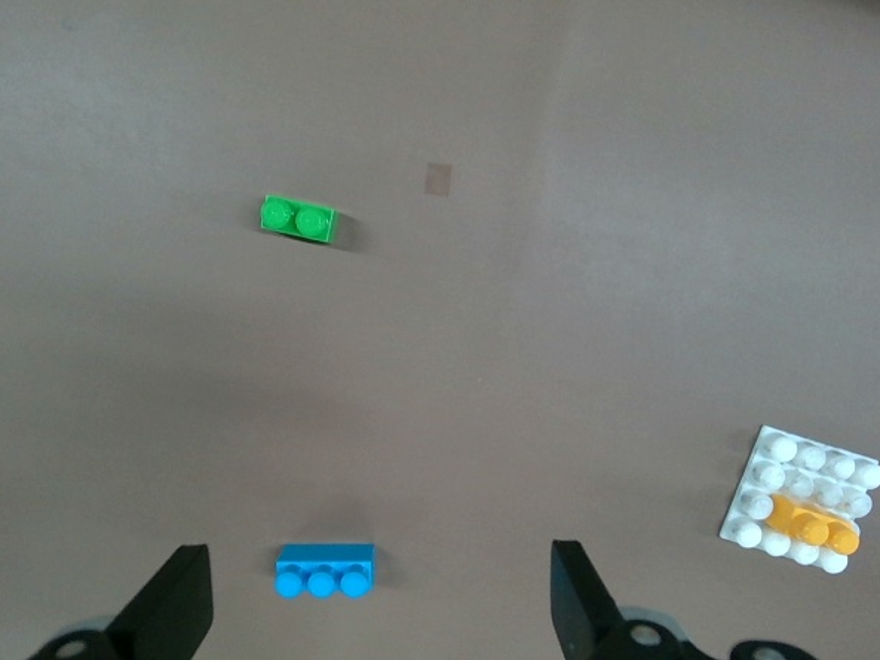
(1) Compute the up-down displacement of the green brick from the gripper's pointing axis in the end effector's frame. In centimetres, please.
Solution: 13.6 centimeters up.
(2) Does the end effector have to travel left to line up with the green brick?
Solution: Yes.
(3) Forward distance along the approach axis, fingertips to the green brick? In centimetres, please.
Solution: 35.9 centimeters.
